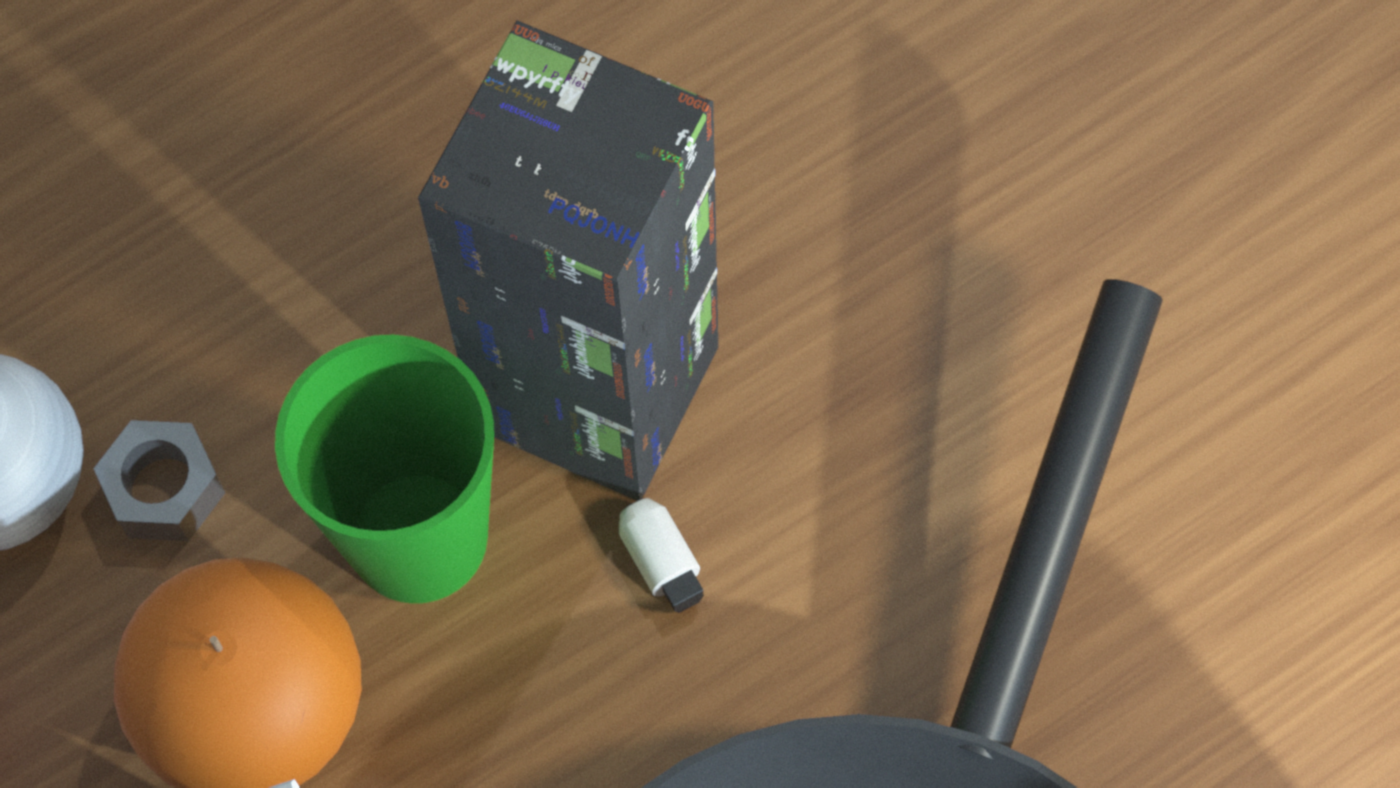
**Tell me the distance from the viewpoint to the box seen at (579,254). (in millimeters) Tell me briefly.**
Close to 859 mm.

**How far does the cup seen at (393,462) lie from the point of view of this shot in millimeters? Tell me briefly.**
Maybe 1031 mm.

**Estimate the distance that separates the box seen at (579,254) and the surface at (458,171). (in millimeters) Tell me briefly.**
Roughly 47 mm in a straight line.

